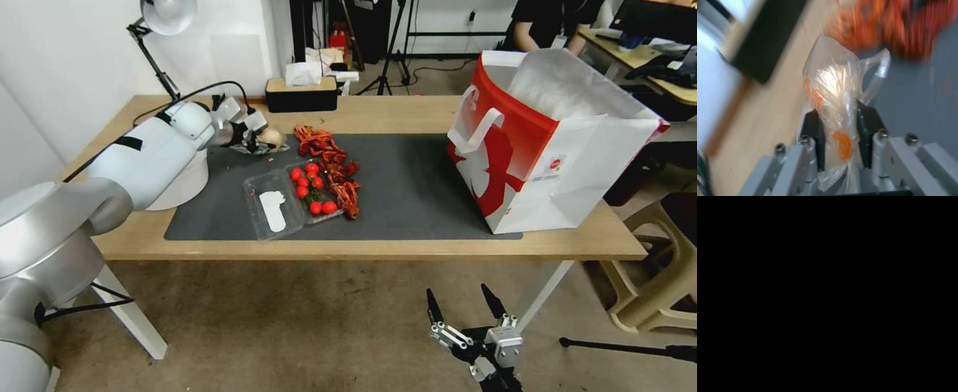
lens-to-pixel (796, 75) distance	239 millimetres
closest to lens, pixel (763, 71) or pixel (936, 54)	pixel (936, 54)
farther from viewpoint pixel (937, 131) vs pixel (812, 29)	pixel (812, 29)
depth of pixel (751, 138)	264 millimetres
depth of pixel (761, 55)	237 millimetres
